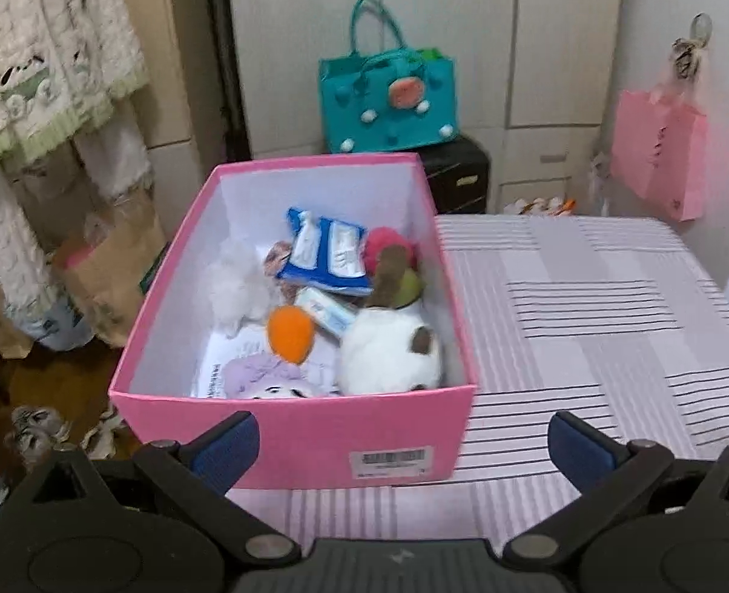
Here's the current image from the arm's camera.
In camera coordinates, the surface at (441, 203) has a depth of 39 inches.
Between the surface at (267, 296) and the surface at (640, 533), the lens is nearest to the surface at (640, 533).
The range offset of the surface at (295, 132) beyond the surface at (584, 329) is 26 inches.
Seen from the camera, the surface at (209, 357) lies at a depth of 15 inches.
The surface at (722, 92) sits 26 inches from the camera.
